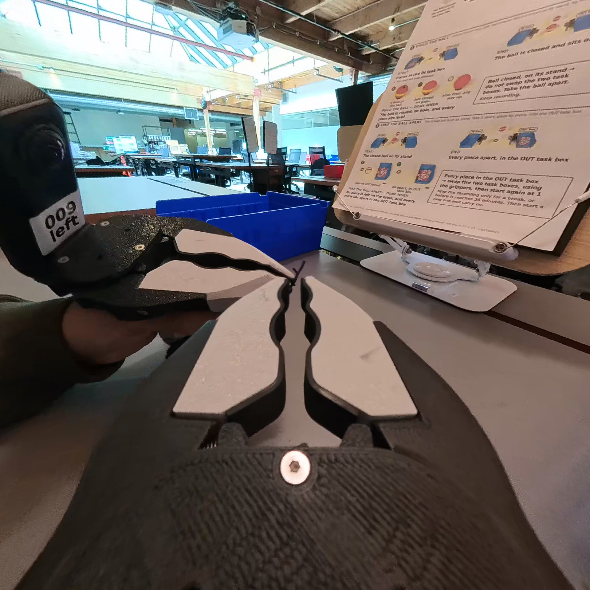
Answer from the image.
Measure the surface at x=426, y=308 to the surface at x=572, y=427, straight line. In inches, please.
7.2 in

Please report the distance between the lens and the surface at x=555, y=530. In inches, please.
5.6 in

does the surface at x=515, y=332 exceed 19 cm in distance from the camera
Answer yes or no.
Yes

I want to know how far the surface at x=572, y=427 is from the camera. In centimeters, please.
20.0 cm

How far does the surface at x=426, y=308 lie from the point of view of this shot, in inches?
14.0 in

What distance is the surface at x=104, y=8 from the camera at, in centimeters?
407.4 cm

